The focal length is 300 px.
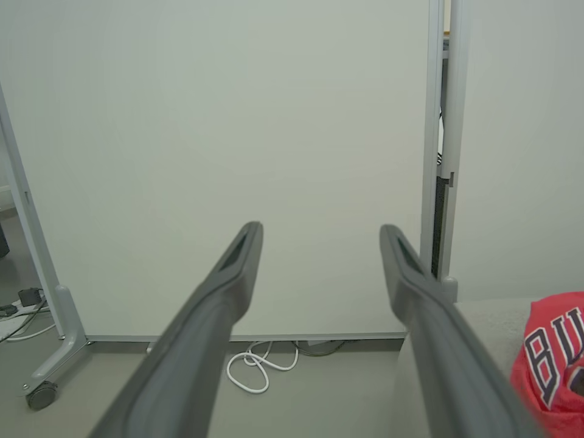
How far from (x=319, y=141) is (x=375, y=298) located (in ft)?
1.379

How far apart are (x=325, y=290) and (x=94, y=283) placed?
63.0cm

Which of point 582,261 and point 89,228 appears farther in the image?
point 89,228

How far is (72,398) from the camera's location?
79.5 cm

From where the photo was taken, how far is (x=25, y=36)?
673 mm

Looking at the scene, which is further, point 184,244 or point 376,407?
point 184,244

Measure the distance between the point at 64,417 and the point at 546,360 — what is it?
98.7cm

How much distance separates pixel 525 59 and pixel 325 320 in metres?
0.747

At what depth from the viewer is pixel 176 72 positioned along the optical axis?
0.650 m

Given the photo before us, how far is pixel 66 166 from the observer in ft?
2.485

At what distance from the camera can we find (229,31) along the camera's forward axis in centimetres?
60.9

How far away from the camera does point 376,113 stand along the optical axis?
0.615m

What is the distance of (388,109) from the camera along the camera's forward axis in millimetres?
609

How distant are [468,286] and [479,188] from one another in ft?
0.842

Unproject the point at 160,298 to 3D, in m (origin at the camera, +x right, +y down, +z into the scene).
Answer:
(-0.354, 0.217, 0.843)

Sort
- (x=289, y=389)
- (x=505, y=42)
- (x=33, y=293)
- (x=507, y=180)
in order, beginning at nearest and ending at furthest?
(x=505, y=42) < (x=507, y=180) < (x=289, y=389) < (x=33, y=293)

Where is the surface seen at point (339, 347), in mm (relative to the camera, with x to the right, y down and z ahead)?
(138, 373, 858)

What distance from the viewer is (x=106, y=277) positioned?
0.845m

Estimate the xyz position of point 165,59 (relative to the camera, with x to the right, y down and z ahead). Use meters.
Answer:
(-0.267, -0.337, 0.645)

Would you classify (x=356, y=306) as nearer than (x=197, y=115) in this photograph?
No

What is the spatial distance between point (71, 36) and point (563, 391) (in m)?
0.979

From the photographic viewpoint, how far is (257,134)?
66.7 centimetres

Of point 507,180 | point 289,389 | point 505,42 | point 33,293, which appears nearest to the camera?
point 505,42
